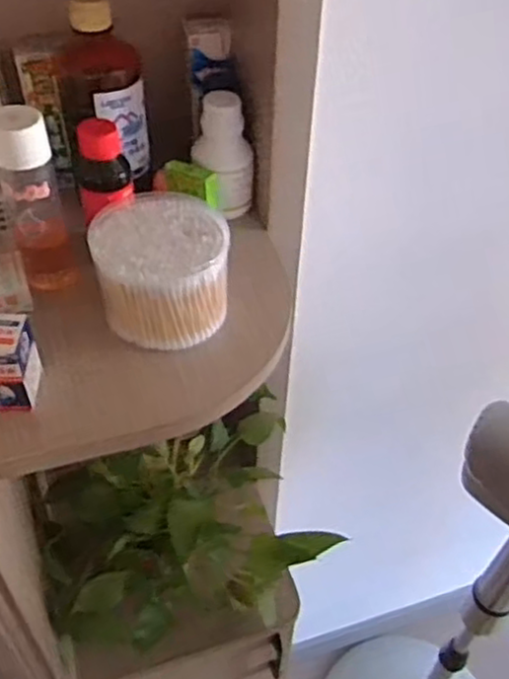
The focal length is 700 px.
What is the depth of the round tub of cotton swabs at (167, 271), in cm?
54.8
